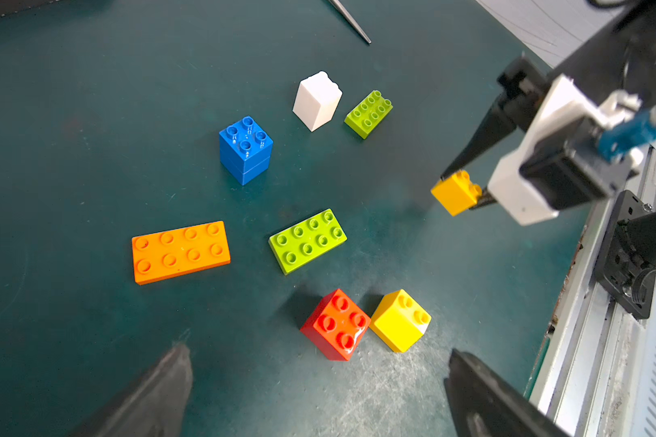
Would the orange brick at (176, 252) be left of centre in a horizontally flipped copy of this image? No
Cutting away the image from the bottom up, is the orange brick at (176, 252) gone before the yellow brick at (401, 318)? No
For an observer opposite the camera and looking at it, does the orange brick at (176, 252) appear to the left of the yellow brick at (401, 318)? No
